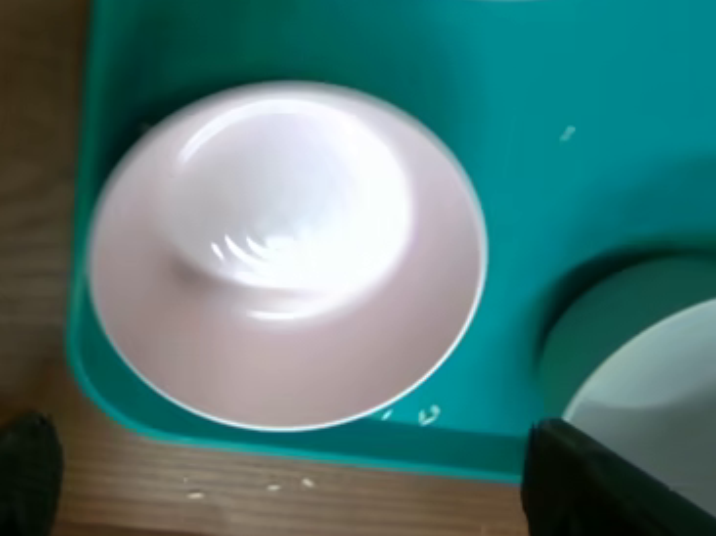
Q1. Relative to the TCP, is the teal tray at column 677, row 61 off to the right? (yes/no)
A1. Yes

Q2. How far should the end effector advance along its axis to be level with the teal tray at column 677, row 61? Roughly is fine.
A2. 0.15 meters

